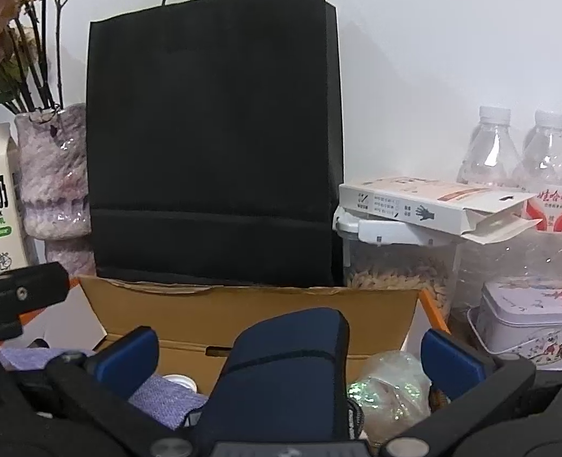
Q: At what distance from the camera does the surface at (531, 338) appear in cm? Leave out the unit.
A: 28.3
Q: Which would the camera see as farther away: the surface at (514, 293) or the surface at (435, 143)?
A: surface at (435, 143)
Q: Is it the surface at (424, 432) or the surface at (112, 77) that's closer to the camera?
A: surface at (424, 432)
Q: How far is the surface at (189, 19) from the surface at (109, 282) in cm? Leave out the unit.
A: 25.2
Q: Is the surface at (189, 19) more than 65 cm from where the picture was taken? Answer yes or no.
A: No
Q: For this image, determine the depth of the surface at (109, 282). I need it in cm. Leave out the unit.
A: 35.5
Q: The surface at (514, 293) is how far from the surface at (424, 432) in cm? Leave out the unit.
A: 31.4
